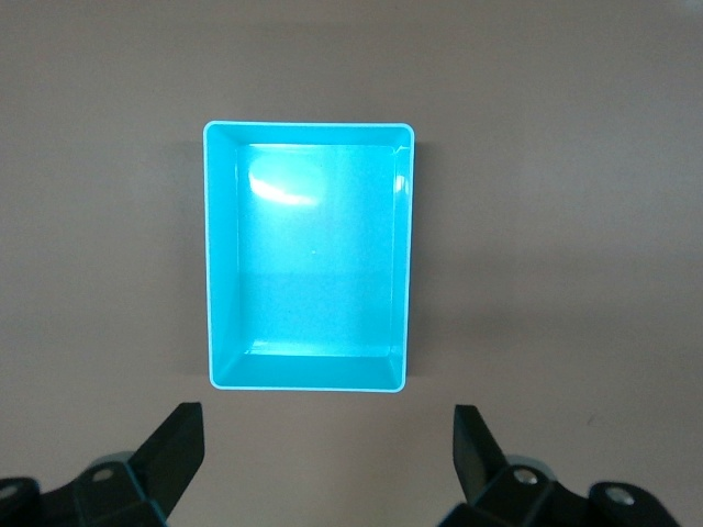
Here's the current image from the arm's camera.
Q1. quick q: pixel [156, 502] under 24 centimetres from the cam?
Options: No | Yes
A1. Yes

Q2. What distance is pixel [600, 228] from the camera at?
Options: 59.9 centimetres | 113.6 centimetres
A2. 59.9 centimetres

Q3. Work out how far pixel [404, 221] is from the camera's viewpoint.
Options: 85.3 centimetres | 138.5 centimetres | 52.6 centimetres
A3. 52.6 centimetres

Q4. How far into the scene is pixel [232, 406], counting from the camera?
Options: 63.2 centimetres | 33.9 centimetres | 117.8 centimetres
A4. 63.2 centimetres

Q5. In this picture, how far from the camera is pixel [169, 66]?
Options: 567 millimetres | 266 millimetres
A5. 567 millimetres

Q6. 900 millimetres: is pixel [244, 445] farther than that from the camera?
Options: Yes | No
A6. No

